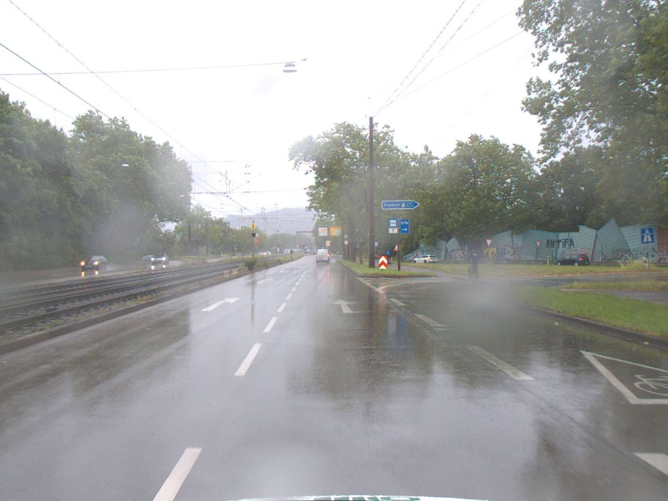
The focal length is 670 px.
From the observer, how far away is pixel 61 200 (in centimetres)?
6636

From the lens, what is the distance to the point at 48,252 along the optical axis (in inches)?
2589

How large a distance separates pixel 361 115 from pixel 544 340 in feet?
111

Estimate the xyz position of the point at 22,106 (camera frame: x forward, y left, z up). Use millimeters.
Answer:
(62744, 29046, 12780)

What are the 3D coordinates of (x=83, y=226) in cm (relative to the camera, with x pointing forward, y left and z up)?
(7406, 2756, 252)

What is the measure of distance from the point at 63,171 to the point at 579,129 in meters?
55.7

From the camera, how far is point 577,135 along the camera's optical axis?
93.3 ft

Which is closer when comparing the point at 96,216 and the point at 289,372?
the point at 289,372

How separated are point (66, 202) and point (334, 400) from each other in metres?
65.4

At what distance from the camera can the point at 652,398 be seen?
7428 millimetres

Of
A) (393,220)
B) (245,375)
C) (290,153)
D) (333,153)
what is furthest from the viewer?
(290,153)

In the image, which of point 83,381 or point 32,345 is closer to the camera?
point 83,381

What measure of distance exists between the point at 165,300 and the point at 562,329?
1120 cm

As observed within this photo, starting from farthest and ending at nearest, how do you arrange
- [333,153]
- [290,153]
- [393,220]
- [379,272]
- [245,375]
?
[290,153] > [333,153] > [393,220] > [379,272] > [245,375]

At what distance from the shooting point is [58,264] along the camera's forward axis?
6741 cm

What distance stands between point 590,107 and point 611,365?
18452 mm

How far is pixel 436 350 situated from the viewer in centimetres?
4439

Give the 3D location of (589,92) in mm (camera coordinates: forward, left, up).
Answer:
(25832, -9802, 5766)

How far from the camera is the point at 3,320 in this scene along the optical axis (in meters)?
14.9

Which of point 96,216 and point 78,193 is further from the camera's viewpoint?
point 96,216

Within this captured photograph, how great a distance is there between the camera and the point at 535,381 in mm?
8215

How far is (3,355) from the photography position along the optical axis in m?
9.64

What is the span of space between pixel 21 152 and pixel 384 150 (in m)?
33.1
